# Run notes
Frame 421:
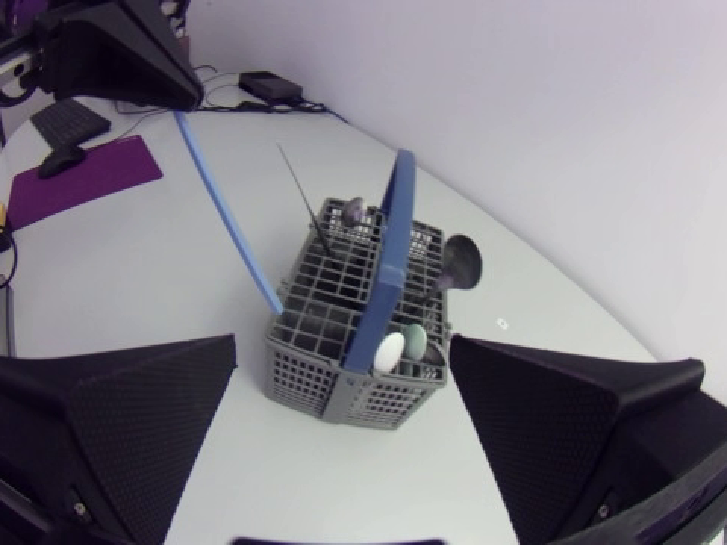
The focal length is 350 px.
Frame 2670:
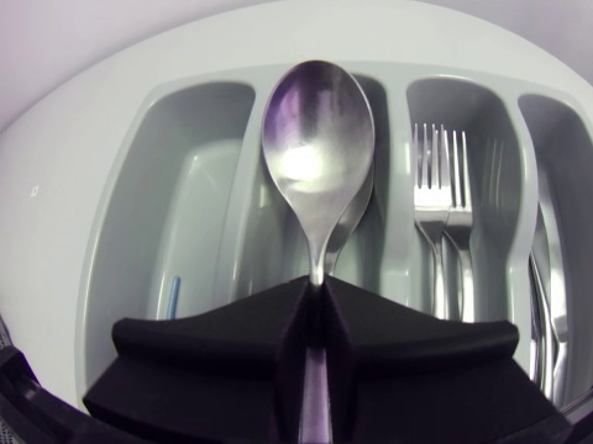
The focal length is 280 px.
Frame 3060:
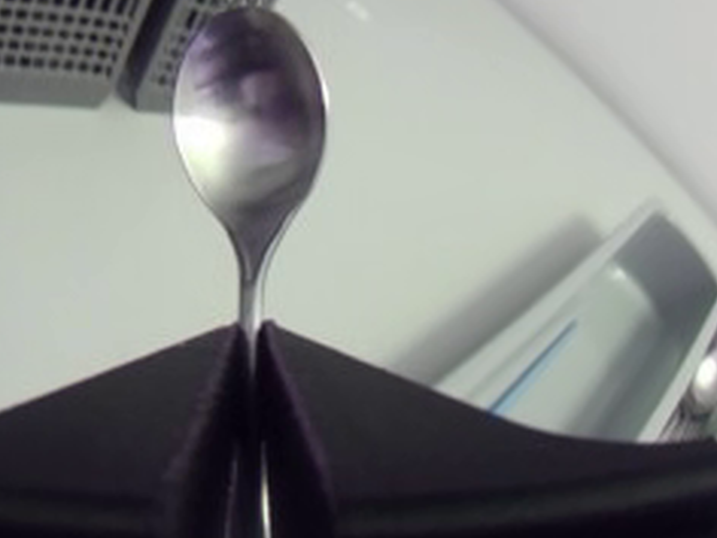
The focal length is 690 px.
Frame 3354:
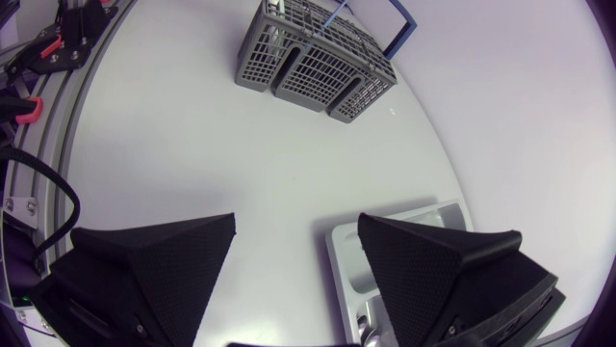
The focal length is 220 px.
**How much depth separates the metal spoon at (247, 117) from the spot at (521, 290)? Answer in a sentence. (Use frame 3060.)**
The extra depth of the spot at (521, 290) over the metal spoon at (247, 117) is 29.9cm.

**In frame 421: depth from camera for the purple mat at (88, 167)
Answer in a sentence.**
From where the picture was taken, the purple mat at (88, 167) is about 53.1cm away.

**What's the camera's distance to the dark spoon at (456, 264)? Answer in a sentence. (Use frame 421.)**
The estimated depth of the dark spoon at (456, 264) from the camera is 26.2cm.

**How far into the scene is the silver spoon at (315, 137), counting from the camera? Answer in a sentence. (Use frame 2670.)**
From the lens, the silver spoon at (315, 137) is about 10.1cm away.

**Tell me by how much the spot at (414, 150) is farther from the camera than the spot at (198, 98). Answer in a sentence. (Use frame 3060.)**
The front-to-back separation from the spot at (198, 98) back to the spot at (414, 150) is 32.9cm.

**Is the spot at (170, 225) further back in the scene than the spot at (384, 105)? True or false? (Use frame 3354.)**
false

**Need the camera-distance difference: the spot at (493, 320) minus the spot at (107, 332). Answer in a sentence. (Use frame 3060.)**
From the camera, the spot at (493, 320) is more distant than the spot at (107, 332) by 12.9cm.

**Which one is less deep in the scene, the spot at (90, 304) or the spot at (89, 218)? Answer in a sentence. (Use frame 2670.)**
Of the spot at (90, 304) and the spot at (89, 218), the camera is closer to the spot at (90, 304).

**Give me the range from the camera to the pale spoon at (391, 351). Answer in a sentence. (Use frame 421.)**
In camera coordinates, the pale spoon at (391, 351) has a depth of 24.2cm.

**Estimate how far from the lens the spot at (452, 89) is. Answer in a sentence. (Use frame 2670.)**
The distance from the camera to the spot at (452, 89) is 11.7cm.

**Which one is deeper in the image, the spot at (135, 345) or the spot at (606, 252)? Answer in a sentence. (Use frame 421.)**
For the spot at (606, 252) versus the spot at (135, 345), the deeper object is the spot at (606, 252).

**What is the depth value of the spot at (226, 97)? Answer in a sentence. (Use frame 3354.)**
The depth of the spot at (226, 97) is 27.4cm.

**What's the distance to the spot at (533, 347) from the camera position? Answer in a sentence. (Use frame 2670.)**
The depth of the spot at (533, 347) is 9.8cm.

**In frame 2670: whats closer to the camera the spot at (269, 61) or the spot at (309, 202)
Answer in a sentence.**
Of the spot at (269, 61) and the spot at (309, 202), the lower depth value goes to the spot at (309, 202).

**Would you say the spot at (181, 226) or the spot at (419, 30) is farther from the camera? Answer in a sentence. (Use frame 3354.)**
Of the spot at (181, 226) and the spot at (419, 30), the one farther from the camera is the spot at (419, 30).

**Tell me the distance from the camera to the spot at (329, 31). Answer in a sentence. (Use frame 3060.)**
Looking through the camera, the spot at (329, 31) is about 47.7cm away.

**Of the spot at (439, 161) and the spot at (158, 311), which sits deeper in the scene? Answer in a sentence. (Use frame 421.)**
Of the pair the spot at (439, 161) and the spot at (158, 311), the one farther out is the spot at (439, 161).

